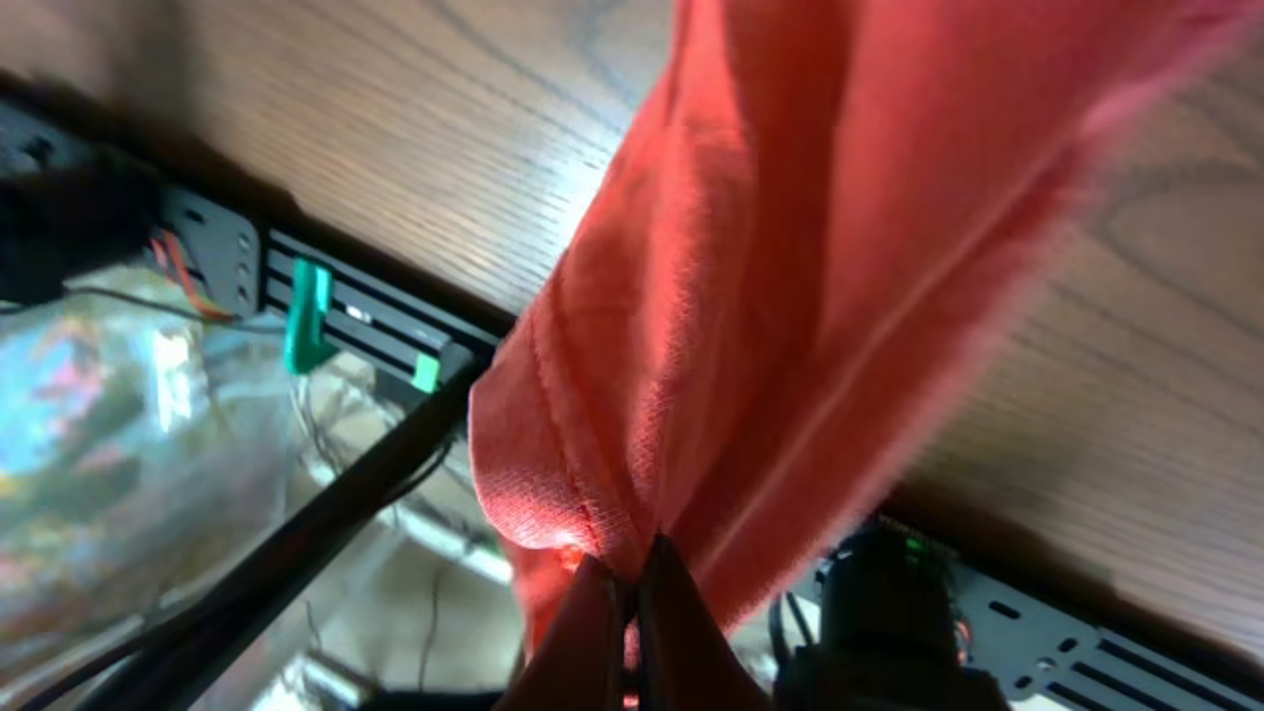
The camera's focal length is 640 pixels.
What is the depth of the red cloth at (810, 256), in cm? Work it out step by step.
True size ≈ 20.0 cm
Opposite edges: (634, 121), (969, 379)
Size in pixels = sqrt((969 - 634)^2 + (379 - 121)^2) = 423 px
Depth = focal length * true size / size in pixels = 640 * 20.0 / 423 = 30.3 cm
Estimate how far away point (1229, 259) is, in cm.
25.5
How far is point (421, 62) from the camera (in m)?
0.321
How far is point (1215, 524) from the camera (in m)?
0.300
